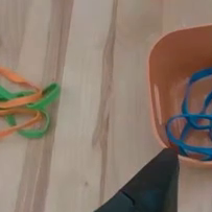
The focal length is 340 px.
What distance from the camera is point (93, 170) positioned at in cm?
28.6

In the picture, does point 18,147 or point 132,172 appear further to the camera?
point 18,147

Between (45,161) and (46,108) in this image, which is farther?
(46,108)

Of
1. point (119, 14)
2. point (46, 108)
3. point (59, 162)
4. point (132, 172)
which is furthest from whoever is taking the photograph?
point (119, 14)

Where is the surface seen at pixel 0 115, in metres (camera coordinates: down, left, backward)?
(0.008, 0.092, -0.330)

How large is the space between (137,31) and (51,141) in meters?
0.130

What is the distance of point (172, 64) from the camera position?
27.6 cm

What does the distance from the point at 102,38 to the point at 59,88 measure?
0.211 ft

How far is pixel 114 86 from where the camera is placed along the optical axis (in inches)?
12.35

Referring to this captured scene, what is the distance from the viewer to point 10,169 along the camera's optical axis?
1.005 feet

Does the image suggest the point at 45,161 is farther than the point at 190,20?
No

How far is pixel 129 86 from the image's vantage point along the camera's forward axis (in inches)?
12.20

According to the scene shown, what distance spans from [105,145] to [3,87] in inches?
4.15

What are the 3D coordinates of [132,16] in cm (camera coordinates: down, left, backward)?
(-9.0, -2.7, -34.1)

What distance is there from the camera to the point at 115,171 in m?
0.281

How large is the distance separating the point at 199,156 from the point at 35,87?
16.3 centimetres

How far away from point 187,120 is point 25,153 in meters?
0.141

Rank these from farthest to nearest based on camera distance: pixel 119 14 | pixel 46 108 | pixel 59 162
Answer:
pixel 119 14 > pixel 46 108 > pixel 59 162

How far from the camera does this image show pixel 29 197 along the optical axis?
0.956 ft

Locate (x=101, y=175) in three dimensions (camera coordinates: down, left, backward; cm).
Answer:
(5.6, 0.2, -28.3)

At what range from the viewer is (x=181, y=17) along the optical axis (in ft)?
1.071

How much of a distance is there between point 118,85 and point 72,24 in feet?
0.289

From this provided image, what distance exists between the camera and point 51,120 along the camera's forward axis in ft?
1.036
